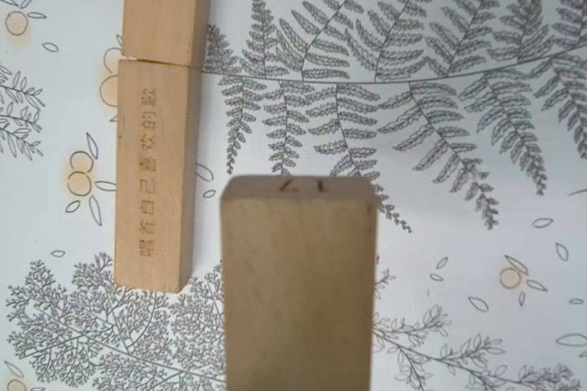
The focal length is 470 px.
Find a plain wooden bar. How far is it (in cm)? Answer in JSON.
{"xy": [159, 90], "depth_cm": 16.0}
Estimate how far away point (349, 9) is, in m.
0.163
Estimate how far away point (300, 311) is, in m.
0.081
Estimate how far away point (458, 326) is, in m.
0.178
